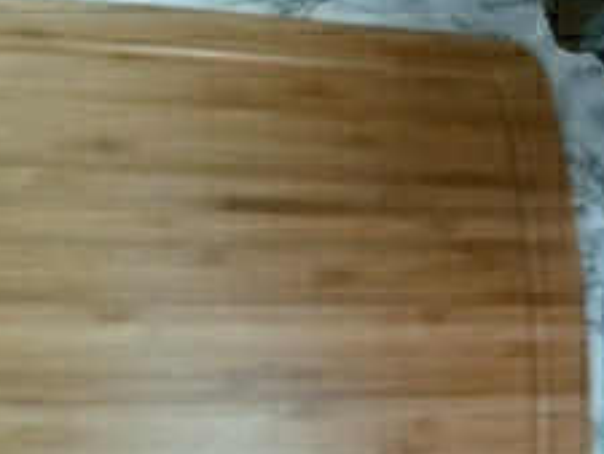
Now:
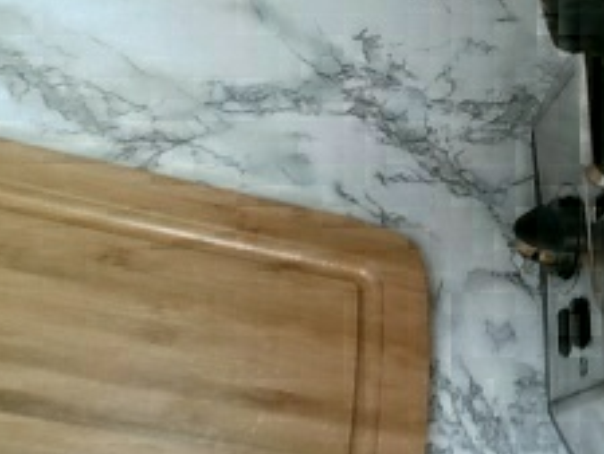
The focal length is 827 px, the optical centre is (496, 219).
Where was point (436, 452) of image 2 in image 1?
[574, 209]
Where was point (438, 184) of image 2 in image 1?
[530, 4]
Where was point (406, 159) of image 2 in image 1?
out of view
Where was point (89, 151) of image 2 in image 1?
[256, 16]
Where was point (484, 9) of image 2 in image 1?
out of view
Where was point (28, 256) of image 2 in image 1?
[247, 97]
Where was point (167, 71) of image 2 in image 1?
out of view
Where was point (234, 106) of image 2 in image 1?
out of view
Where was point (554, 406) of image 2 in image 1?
out of view
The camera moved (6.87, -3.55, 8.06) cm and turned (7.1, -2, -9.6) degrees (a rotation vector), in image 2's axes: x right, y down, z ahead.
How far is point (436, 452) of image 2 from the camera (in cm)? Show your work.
Match in image 1: (574, 209)
Lens distortion: small
Without the rotation = (574, 209) rotated by (-7.1, 2, 9.6) degrees = (596, 327)
Parallax in x = 596 - 436 = 160 px
Pixels from centre = 596 - 496 = 100 px
Depth = (focal length * move right - pixels from centre * move ahead) / parallax = (827 * 6.87 - 100 * 8.06) / 160 = (5681.49 - 806) / 160 = 4875.49 / 160 = 30.5 cm
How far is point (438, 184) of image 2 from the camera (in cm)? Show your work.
Match in image 1: (530, 4)
Lens distortion: small
Without the rotation = (530, 4) rotated by (-7.1, 2, 9.6) degrees = (584, 120)
Parallax in x = 584 - 438 = 146 px
Pixels from centre = 584 - 496 = 88 px
Depth = (focal length * move right - pixels from centre * move ahead) / parallax = (827 * 6.87 - 88 * 8.06) / 146 = (5681.49 - 709.28) / 146 = 4972.21 / 146 = 34.1 cm
